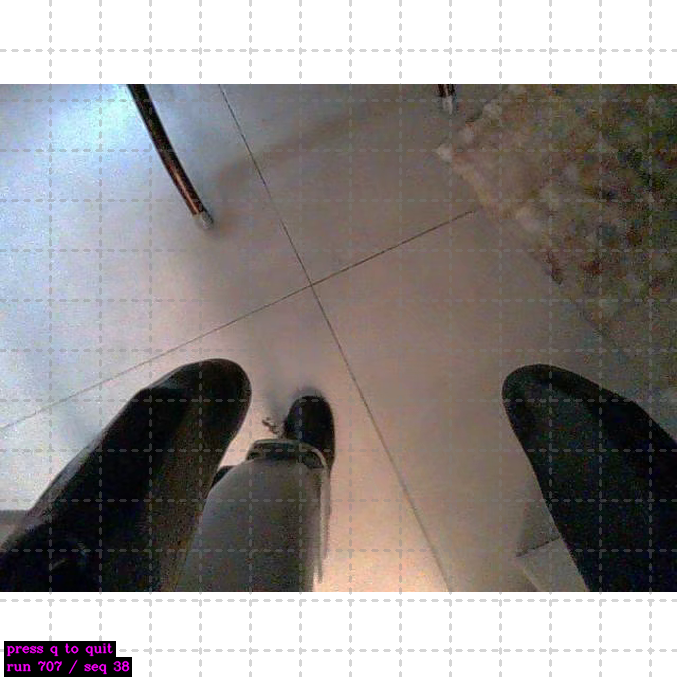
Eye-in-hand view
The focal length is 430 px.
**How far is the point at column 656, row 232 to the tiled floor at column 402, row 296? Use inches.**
roughly 15.5 in

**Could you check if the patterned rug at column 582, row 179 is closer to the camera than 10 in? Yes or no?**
no

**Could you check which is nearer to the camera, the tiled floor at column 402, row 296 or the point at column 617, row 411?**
the point at column 617, row 411

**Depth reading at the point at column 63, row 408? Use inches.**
roughly 24.7 in

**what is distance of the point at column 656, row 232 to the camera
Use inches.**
roughly 25.1 in

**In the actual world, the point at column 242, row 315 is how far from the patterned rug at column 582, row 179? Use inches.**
roughly 21.6 in

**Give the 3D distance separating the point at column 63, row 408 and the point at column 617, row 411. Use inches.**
roughly 28.4 in

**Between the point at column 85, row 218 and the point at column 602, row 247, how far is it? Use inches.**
roughly 30.5 in

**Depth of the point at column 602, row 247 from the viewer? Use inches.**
roughly 25.1 in

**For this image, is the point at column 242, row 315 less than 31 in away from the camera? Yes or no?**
yes

